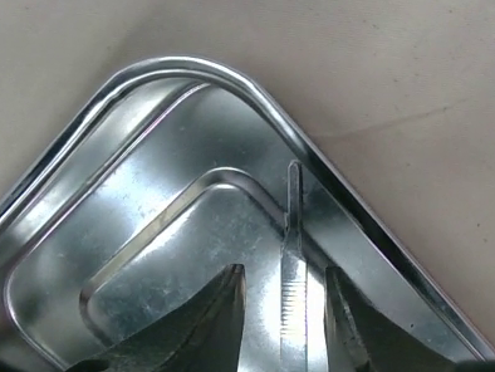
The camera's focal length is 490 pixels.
The tray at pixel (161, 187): left or right of the hand?
Answer: left
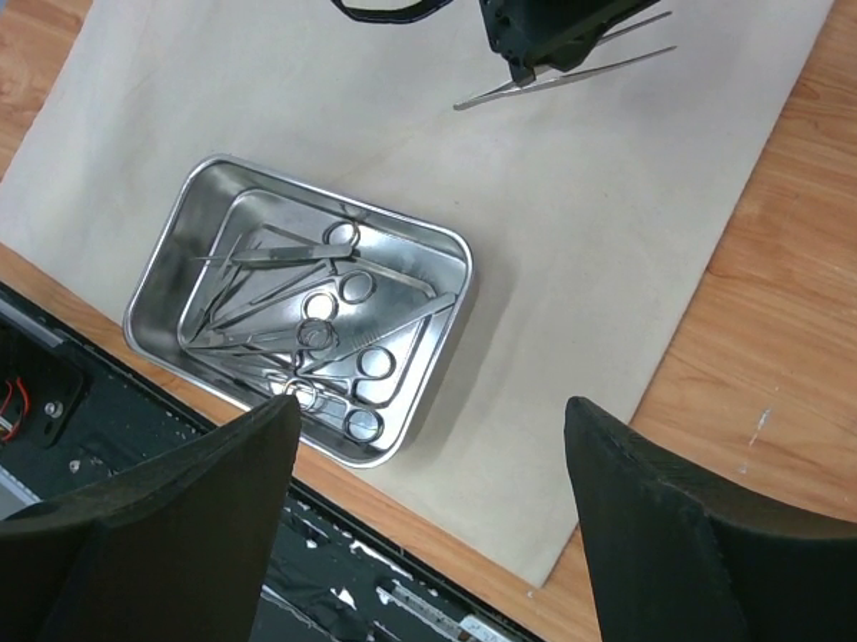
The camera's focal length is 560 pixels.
The tray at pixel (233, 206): left or right of the hand?
Answer: left
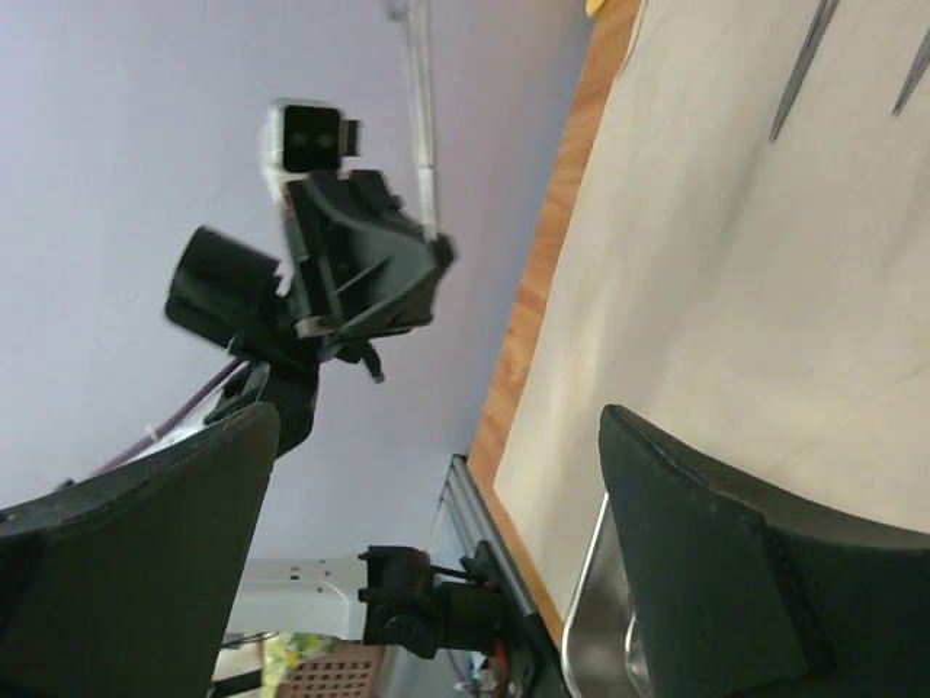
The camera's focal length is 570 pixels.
The tweezers at pixel (799, 73): left or right of the hand?
Answer: right
